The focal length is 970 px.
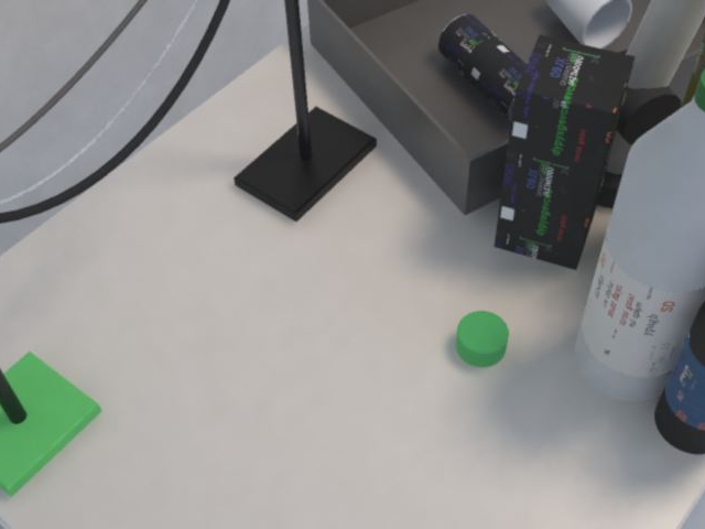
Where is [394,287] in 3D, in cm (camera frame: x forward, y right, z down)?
(88.3, 3.8, 2.0)

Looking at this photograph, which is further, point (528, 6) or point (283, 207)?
point (528, 6)

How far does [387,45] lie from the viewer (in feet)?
3.55

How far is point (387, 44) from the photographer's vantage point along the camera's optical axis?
1084 millimetres

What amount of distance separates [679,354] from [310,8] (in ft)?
1.81

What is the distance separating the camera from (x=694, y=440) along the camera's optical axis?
2.480ft

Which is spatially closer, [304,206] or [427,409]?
[427,409]

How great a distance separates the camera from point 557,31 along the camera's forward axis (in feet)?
3.58

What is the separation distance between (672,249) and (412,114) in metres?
0.35

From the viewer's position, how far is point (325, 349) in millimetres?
843

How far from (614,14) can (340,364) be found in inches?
20.61

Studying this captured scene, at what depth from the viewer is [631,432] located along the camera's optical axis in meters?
0.79

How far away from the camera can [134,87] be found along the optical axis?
1.13 m

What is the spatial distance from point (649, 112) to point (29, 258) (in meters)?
0.58

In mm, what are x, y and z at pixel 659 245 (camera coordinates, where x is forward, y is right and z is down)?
(650, 206, -13)

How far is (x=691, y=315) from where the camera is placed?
2.330 ft

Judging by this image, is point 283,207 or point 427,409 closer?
point 427,409
